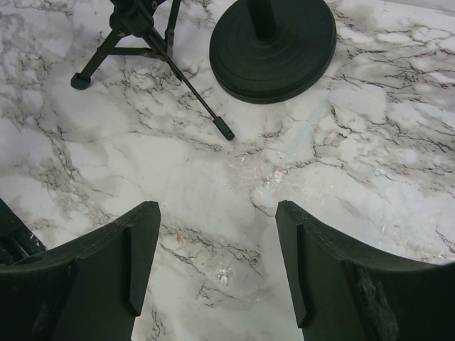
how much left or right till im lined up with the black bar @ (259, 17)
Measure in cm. Right by 3 cm
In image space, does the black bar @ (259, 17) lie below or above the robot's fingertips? Above
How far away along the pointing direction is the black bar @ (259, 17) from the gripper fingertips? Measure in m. 0.14 m
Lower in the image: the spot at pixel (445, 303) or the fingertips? The spot at pixel (445, 303)
